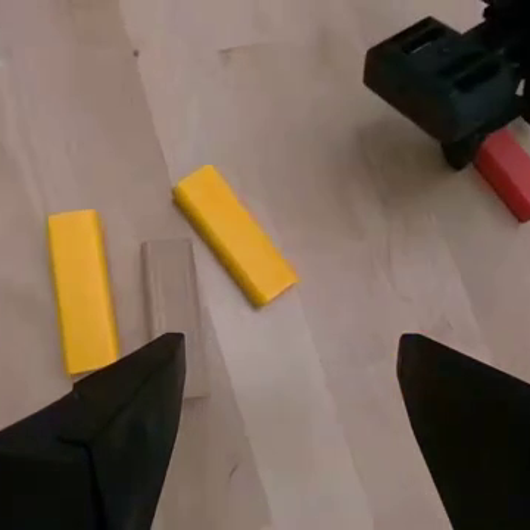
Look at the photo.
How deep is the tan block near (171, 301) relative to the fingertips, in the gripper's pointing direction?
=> 11.3 cm.
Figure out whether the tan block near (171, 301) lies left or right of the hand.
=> Left.
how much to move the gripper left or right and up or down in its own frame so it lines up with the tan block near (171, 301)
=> Left 4.9 cm, then down 3.9 cm.
